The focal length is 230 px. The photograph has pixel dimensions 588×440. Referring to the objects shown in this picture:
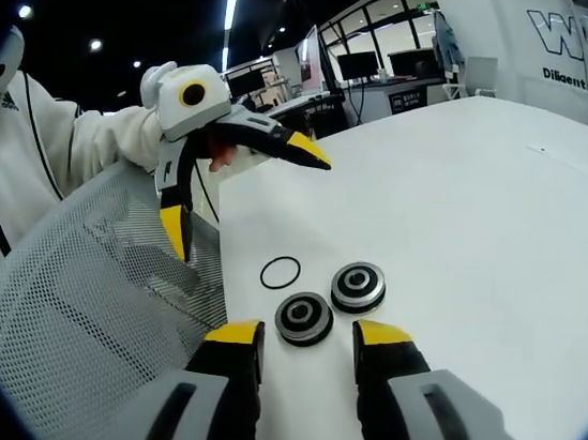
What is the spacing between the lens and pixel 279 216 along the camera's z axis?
321 mm

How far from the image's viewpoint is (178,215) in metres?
0.164

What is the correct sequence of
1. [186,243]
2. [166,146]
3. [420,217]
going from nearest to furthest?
[186,243], [166,146], [420,217]

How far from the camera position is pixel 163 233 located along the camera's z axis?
25.4 centimetres

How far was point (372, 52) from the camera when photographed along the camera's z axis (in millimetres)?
2032

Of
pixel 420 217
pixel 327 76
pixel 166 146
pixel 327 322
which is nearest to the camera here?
pixel 327 322

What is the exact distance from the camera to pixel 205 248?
303 millimetres

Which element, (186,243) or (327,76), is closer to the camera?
(186,243)

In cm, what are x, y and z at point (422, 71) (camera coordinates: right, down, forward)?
(135.1, -158.0, 174.2)

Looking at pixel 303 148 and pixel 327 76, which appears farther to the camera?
pixel 327 76

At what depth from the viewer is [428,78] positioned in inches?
64.76

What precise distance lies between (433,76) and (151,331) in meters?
2.724

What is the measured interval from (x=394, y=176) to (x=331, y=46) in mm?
4655

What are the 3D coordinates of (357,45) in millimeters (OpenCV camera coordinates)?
(1163, -3293, 3235)

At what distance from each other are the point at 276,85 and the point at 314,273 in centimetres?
413.6

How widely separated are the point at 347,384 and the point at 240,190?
16.17 inches

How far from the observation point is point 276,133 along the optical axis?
21.3 centimetres

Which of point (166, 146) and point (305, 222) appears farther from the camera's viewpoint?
point (305, 222)

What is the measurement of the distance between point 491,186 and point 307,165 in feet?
0.803

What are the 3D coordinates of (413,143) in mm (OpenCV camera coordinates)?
(240, -153, 393)

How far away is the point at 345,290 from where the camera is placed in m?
0.162

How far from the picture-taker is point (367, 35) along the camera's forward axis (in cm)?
289.9

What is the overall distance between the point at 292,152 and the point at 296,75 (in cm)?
482.1
